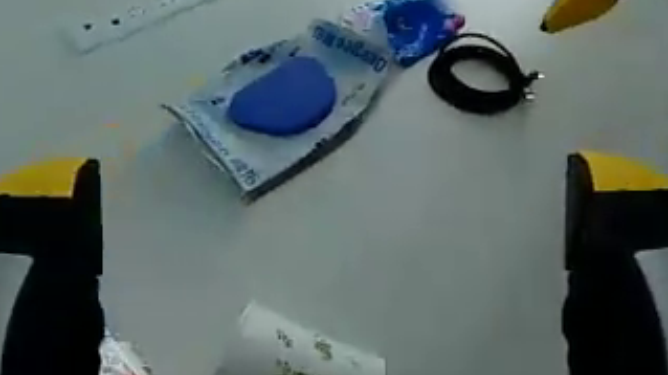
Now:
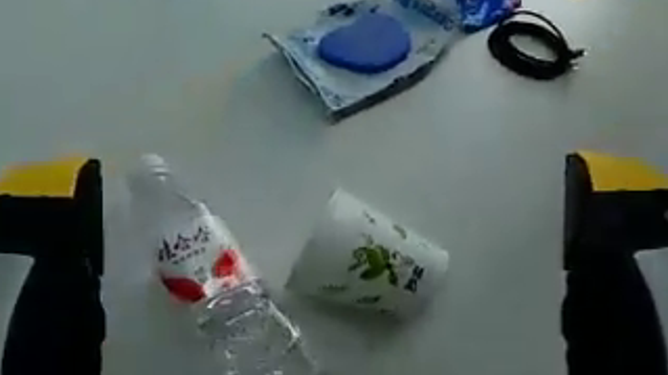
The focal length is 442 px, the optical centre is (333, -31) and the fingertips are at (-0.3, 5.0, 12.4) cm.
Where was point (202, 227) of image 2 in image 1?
[101, 356]
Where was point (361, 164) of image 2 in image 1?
[280, 255]
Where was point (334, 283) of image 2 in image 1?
out of view
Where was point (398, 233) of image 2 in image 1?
[322, 352]
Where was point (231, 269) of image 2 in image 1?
out of view
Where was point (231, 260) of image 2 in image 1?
out of view
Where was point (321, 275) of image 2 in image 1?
out of view
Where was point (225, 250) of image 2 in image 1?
out of view
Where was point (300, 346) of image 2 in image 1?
out of view
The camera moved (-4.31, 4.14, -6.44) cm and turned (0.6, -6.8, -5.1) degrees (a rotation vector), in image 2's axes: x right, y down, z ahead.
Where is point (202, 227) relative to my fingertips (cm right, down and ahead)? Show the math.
In image 1: (101, 356)
Lens distortion: too large to triangulate
Estimated depth: about 20.9 cm
Right of the camera: about -7.4 cm
Down from the camera: about 14.4 cm
Offset = (right, down, depth) - fingertips = (-7.4, 14.4, 20.9) - (-0.3, 5.0, 12.4) = (-7.1, 9.4, 8.5) cm
Is that point where the fingertips would close? no
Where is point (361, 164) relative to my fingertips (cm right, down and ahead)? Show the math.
In image 1: (280, 255)
Lens distortion: too large to triangulate
Estimated depth: about 33.0 cm
Right of the camera: about 2.2 cm
Down from the camera: about 15.6 cm
Offset = (right, down, depth) - fingertips = (2.2, 15.6, 33.0) - (-0.3, 5.0, 12.4) = (2.5, 10.6, 20.6) cm
Is that point where the fingertips would close? no
